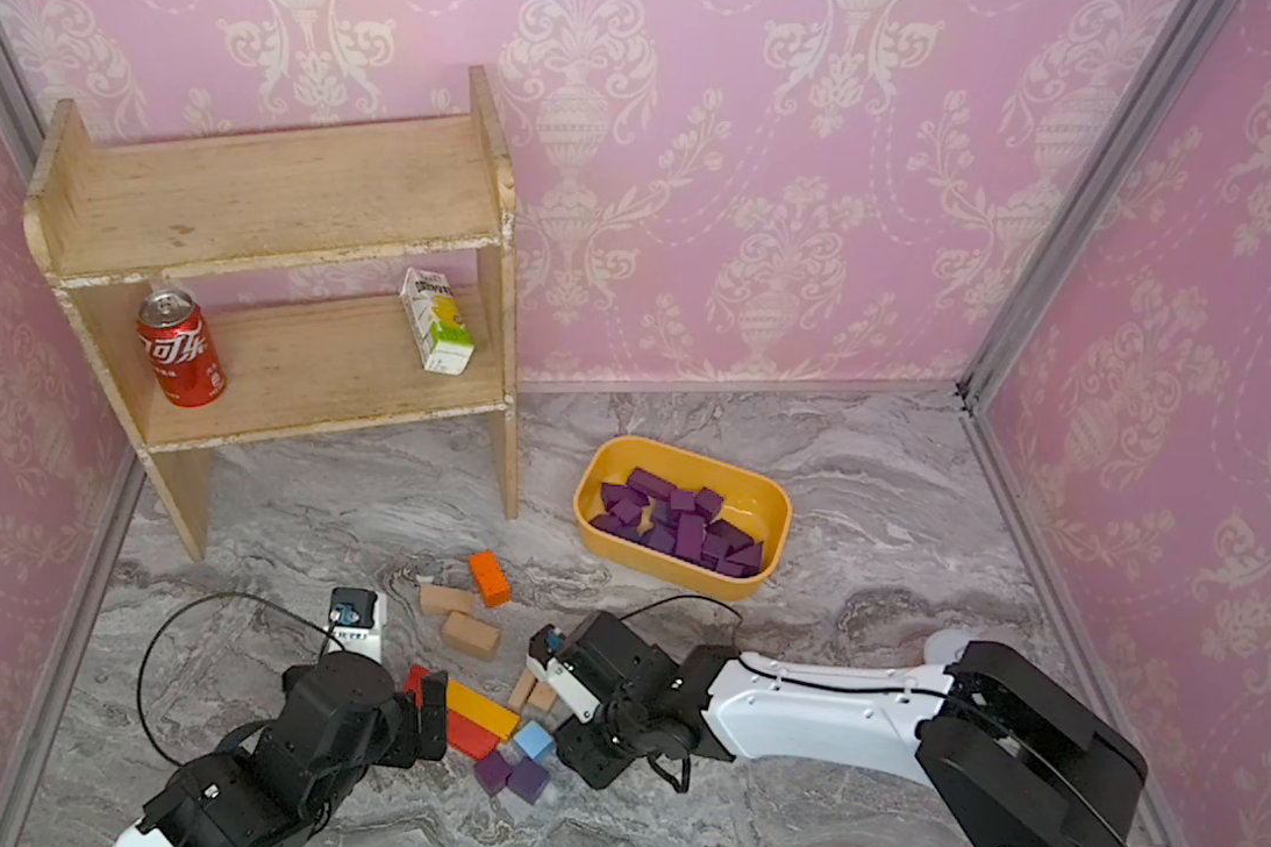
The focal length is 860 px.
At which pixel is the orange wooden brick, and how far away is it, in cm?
(493, 586), 100.1 cm
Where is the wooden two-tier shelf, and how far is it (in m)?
(252, 286), 1.133 m
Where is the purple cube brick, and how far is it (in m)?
(527, 778), 0.862 m
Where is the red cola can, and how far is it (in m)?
(175, 336), 0.839 m
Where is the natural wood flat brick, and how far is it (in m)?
(470, 633), 0.960 m
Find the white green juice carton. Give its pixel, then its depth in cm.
(443, 342), 90.6 cm
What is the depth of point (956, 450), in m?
1.159
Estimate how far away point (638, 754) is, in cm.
77.0
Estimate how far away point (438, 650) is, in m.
0.973
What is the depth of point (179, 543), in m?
1.025
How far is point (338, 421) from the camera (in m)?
0.911
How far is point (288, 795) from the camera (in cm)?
57.8
